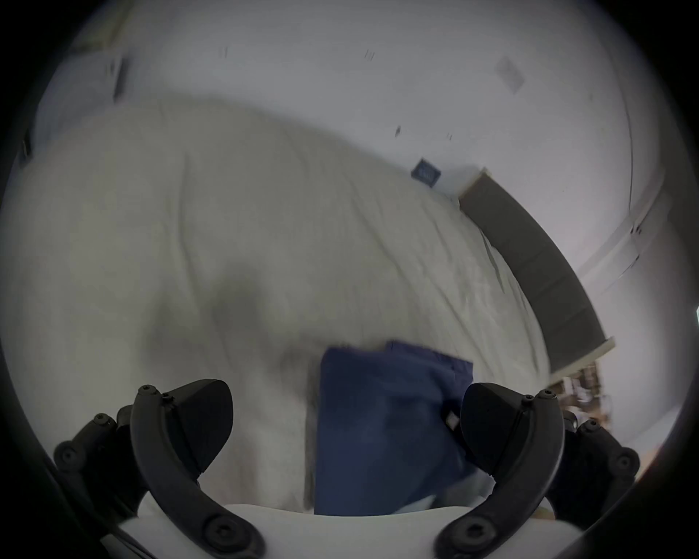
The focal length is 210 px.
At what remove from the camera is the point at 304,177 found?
369mm

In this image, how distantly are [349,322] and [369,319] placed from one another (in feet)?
0.102

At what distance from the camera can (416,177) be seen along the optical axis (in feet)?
3.606

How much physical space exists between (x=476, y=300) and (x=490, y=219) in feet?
2.385

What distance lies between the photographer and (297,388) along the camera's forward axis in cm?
16.1

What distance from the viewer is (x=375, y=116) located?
2.626 ft

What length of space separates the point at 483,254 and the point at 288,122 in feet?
3.047

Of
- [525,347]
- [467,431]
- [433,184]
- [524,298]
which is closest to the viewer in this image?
[467,431]

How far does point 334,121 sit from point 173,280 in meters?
1.012

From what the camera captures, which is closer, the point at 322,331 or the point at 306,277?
the point at 322,331

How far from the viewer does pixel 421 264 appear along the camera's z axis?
1.319ft

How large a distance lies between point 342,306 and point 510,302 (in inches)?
28.79

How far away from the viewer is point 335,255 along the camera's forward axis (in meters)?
0.283

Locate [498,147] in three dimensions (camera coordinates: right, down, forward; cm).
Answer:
(94.7, -84.9, 91.1)

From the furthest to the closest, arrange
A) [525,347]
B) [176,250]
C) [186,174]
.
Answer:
[525,347]
[186,174]
[176,250]

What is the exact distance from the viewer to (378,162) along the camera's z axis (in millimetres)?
768

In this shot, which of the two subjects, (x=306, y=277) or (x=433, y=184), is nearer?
(x=306, y=277)

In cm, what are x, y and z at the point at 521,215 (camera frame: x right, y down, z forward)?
(83.7, -31.7, 75.0)

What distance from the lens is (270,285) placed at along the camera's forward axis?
0.670ft

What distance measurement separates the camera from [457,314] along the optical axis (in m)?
0.376

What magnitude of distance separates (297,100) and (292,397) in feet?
3.556

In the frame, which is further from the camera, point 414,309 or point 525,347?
point 525,347

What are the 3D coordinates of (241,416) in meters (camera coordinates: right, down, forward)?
(-0.083, 0.104, 0.123)
